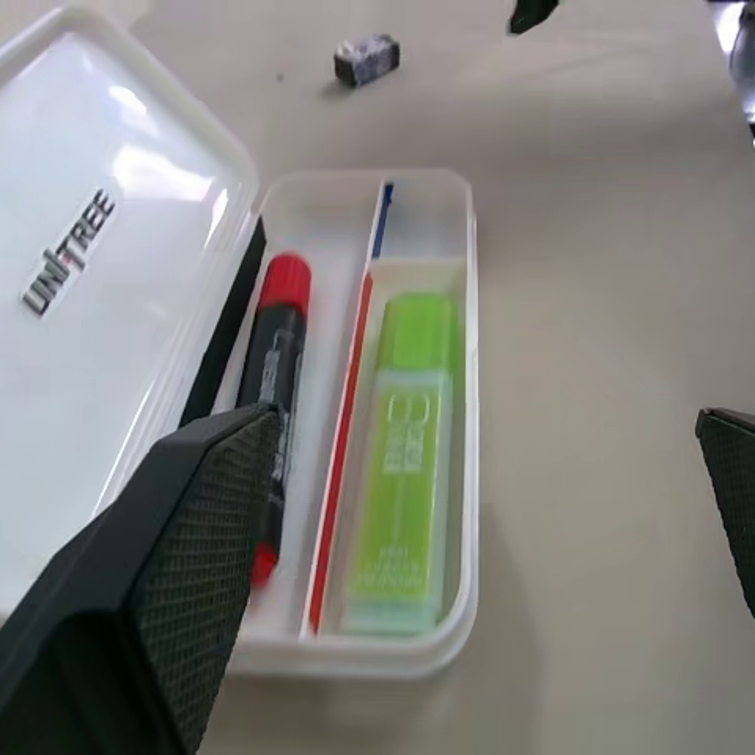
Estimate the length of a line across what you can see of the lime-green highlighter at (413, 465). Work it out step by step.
True span: about 2.3 cm
Edges: (367, 460), (448, 470)
Span in the image = sqrt((448 - 367)^2 + (470 - 460)^2) = 82 px
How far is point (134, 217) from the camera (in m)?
0.183
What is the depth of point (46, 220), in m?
0.158
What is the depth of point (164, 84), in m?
0.207
